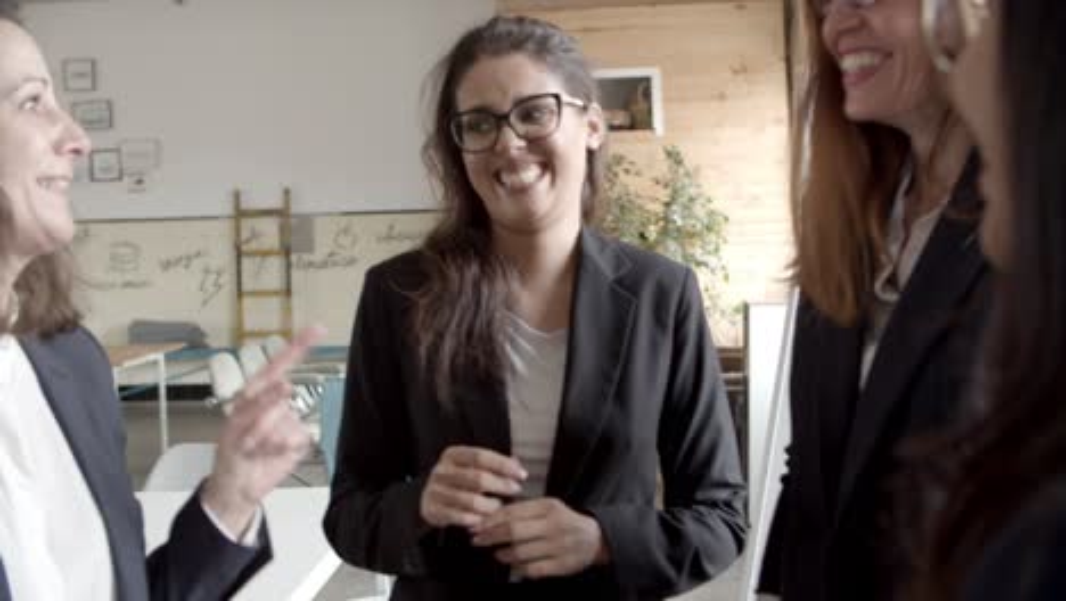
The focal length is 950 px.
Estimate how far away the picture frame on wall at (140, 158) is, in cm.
781.8
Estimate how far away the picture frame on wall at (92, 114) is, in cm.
785.9
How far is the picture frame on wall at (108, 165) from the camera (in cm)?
784.8
